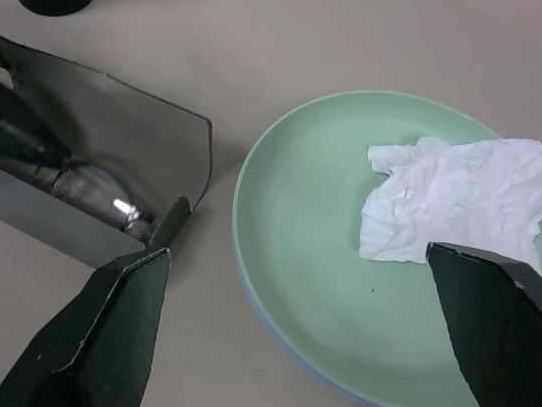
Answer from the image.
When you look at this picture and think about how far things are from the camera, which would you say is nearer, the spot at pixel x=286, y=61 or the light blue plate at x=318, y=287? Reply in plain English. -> Comparing the spot at pixel x=286, y=61 with the light blue plate at x=318, y=287, the nearer to the camera is the light blue plate at x=318, y=287.
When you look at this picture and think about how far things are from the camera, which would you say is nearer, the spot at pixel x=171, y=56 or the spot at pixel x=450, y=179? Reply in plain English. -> Comparing the spot at pixel x=171, y=56 with the spot at pixel x=450, y=179, the nearer to the camera is the spot at pixel x=450, y=179.
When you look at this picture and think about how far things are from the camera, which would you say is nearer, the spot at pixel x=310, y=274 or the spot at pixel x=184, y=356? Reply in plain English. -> Comparing the spot at pixel x=310, y=274 with the spot at pixel x=184, y=356, the nearer to the camera is the spot at pixel x=184, y=356.
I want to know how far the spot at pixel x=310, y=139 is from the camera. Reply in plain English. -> The spot at pixel x=310, y=139 sits 25.4 cm from the camera.
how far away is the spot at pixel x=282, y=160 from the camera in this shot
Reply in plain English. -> The camera's distance to the spot at pixel x=282, y=160 comes out to 24.0 cm.
